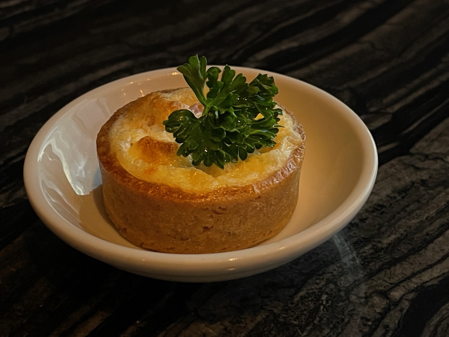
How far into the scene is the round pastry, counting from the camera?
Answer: Approximately 23.1 centimeters.
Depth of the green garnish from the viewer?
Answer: It's roughly 23.7 centimeters from the lens.
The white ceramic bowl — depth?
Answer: It's roughly 25.2 centimeters from the lens.
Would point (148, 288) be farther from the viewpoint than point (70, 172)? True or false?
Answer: False
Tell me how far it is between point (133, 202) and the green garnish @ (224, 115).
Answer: About 4.1 centimeters, straight-line.
